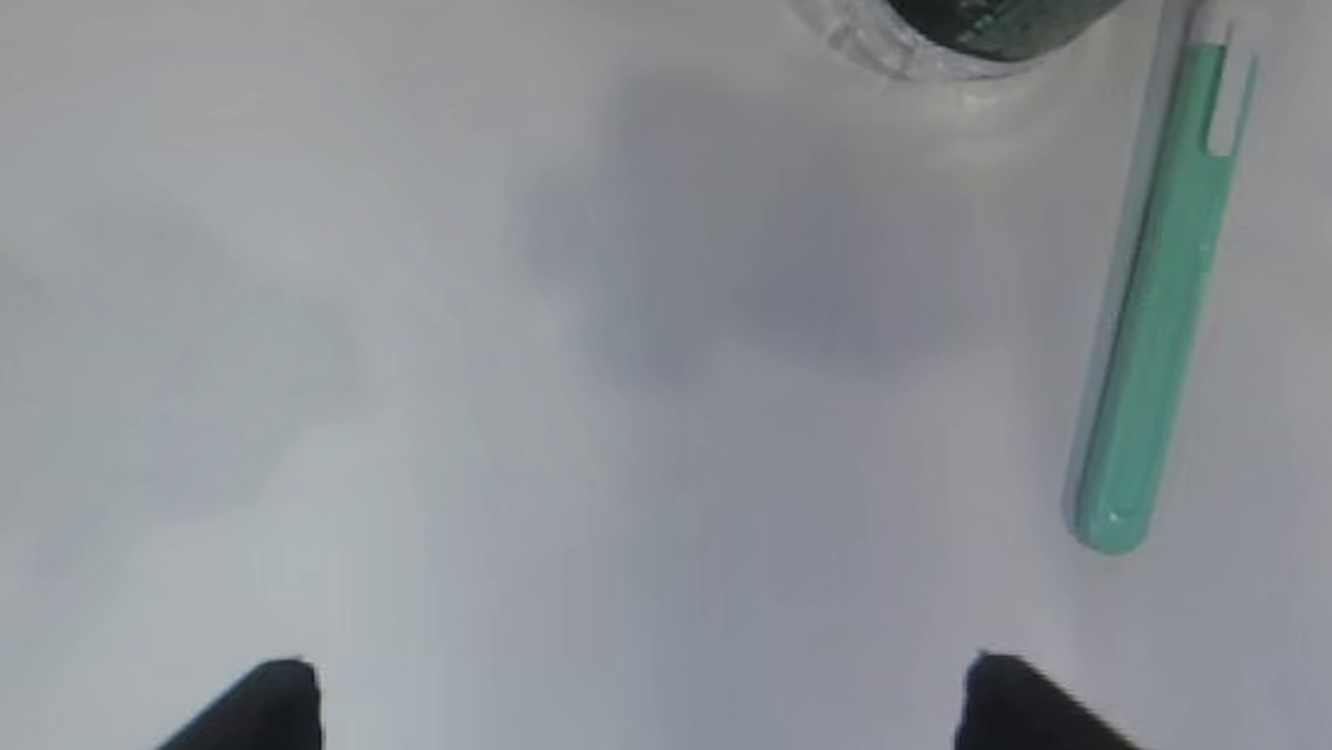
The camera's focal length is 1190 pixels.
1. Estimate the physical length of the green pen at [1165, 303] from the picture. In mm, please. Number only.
126
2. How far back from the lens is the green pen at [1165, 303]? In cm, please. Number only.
27.0
